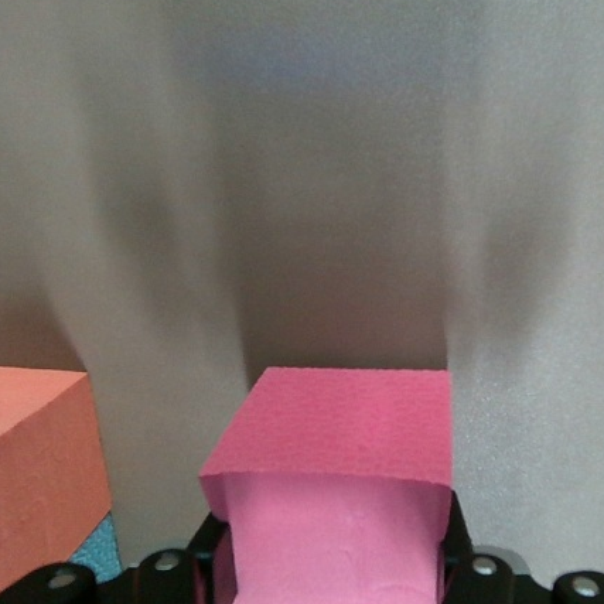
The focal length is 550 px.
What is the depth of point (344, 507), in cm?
12.6
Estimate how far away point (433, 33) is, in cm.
14.9
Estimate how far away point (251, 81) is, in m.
0.159
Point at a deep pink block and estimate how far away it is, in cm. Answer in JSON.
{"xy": [328, 473], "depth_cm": 12.4}
